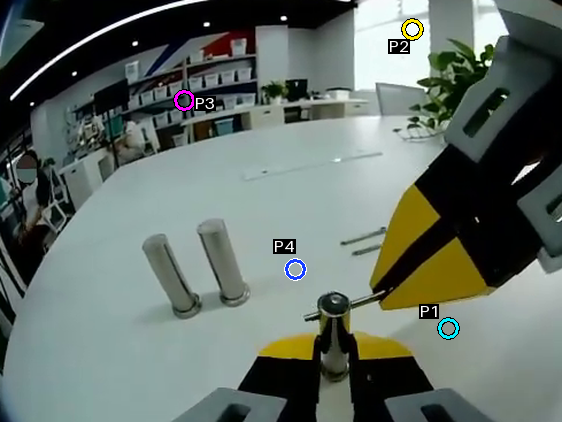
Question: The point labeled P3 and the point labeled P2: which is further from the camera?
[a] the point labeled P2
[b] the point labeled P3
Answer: b

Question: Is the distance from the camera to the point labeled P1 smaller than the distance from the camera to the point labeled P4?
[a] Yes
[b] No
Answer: a

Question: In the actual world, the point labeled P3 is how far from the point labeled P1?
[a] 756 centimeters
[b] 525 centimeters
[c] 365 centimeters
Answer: b

